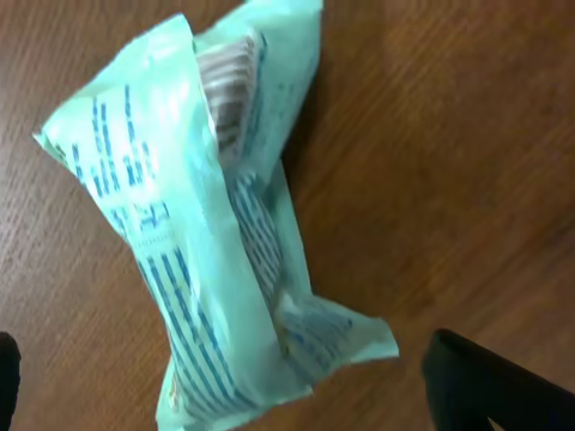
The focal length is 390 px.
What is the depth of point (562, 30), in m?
0.103
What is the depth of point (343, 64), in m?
0.111
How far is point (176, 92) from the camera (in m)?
0.084
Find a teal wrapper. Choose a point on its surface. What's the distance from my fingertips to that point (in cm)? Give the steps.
Where the fingertips would meet: pixel (230, 354), depth ~ 9.5 cm
Teal wrapper: pixel (200, 214), depth ~ 8.1 cm
Ahead = object depth - fingertip depth = 8.1 - 9.5 = -1.4 cm
Right of the fingertips ~ -0.6 cm
Down from the fingertips ~ -3.4 cm
Straight-line distance = sqrt(ahead**2 + right**2 + down**2) = sqrt((-1.4)**2 + (-0.6)**2 + (-3.4)**2) = 3.7 cm
